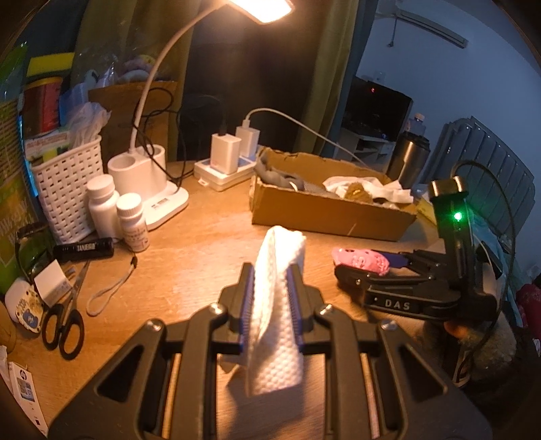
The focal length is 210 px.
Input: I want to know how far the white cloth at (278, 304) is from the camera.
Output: Looks like 10.0 cm.
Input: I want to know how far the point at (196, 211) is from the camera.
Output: Looks like 27.9 cm.
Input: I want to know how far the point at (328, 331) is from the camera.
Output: Looks like 6.7 cm.
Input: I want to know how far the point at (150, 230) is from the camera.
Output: Looks like 23.1 cm.
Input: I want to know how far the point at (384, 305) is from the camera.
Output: Looks like 13.8 cm.
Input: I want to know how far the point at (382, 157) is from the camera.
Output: Looks like 161.8 cm.
